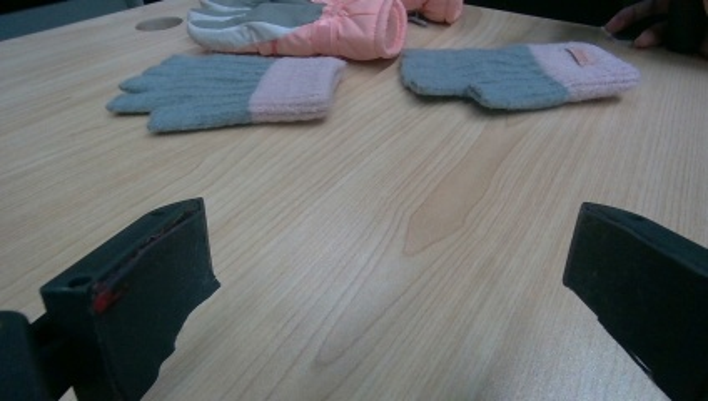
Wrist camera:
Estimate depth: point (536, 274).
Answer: around 5.9 inches
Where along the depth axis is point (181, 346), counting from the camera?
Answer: around 5.1 inches
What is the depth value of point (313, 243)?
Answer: around 6.4 inches
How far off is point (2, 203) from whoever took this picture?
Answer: around 7.3 inches
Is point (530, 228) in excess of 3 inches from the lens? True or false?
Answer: true
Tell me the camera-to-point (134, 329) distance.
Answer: around 2.5 inches
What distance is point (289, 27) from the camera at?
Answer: around 11.8 inches
